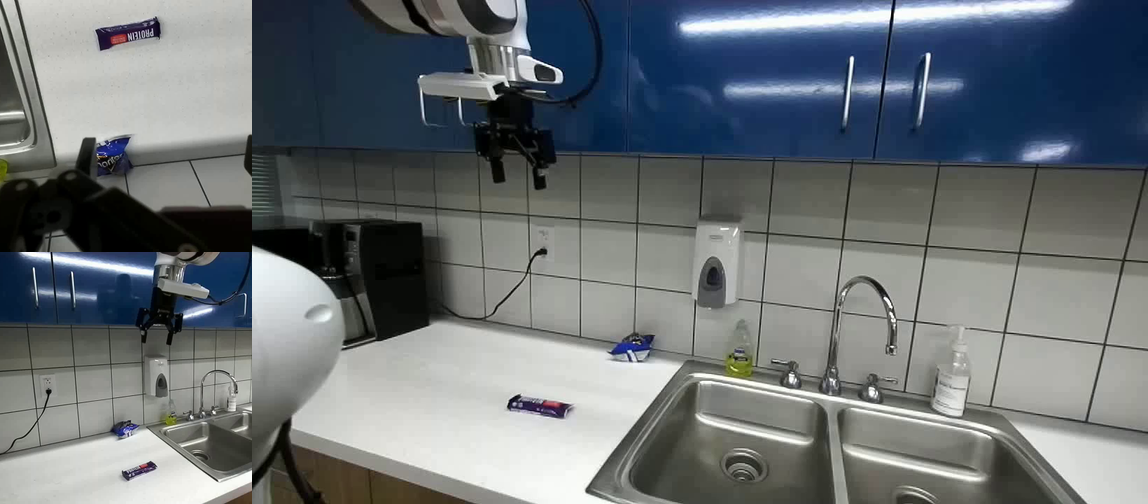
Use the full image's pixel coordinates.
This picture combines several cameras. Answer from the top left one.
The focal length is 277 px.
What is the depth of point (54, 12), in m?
0.578
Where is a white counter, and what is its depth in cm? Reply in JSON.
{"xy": [215, 65], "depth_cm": 68.4}
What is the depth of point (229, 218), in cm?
8.9
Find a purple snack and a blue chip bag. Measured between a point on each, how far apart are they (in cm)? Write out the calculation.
Purple snack: at (128, 33), depth ≈ 60.2 cm
Blue chip bag: at (114, 158), depth ≈ 76.3 cm
Offset across the image ≈ 29.7 cm
Depth offset = 76.3 - 60.2 = 16.1 cm
Straight-line distance = sqrt(offset across the image^2 + depth offset^2) = sqrt(29.7^2 + 16.1^2) = 33.8 cm
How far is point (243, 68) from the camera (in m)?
0.696
